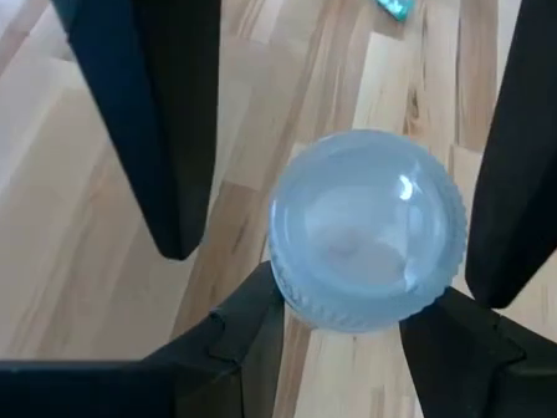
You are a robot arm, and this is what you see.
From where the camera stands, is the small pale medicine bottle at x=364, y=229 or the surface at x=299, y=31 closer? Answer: Pretty sure it's the small pale medicine bottle at x=364, y=229.
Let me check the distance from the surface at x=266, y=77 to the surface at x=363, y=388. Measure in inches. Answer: Estimated: 10.0 inches.
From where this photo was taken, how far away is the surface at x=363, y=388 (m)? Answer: Depth: 0.266 meters.
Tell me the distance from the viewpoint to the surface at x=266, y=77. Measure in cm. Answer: Looks like 34.4 centimeters.
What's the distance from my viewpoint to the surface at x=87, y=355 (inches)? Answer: About 10.0 inches from the camera.
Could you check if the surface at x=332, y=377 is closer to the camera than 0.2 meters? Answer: No.
